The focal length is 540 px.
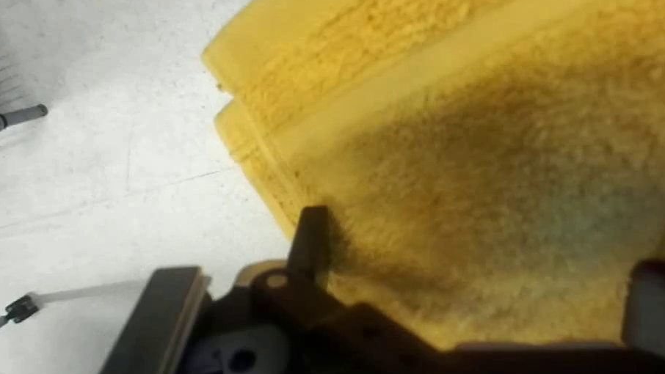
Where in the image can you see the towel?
(504, 86)

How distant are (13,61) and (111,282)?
1.627 feet

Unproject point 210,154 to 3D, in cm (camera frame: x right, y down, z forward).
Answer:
(-22.6, -6.2, 103.5)

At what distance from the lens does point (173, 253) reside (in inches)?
45.05

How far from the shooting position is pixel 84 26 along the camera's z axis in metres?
1.04

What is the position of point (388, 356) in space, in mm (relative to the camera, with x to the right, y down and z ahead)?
(9, 27, 86)

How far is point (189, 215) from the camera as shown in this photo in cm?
109.8

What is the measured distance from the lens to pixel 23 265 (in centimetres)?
133.4

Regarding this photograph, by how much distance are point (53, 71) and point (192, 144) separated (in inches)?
12.64

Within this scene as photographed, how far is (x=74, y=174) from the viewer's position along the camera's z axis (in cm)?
117.2

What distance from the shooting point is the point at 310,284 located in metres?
0.12

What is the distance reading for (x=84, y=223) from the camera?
3.968 ft

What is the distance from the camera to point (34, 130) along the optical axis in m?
1.18

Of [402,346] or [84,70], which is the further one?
[84,70]

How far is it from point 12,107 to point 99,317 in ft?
1.61

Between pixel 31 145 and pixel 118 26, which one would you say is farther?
pixel 31 145

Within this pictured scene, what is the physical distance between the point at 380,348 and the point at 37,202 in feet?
4.33
